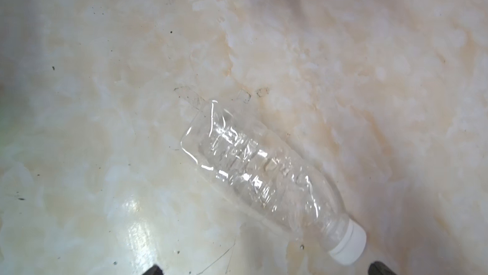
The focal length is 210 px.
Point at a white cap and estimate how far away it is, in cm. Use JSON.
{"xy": [347, 251], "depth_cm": 18.3}
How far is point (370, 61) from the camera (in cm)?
24.0
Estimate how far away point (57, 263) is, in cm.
16.1
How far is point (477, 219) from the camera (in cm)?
20.3
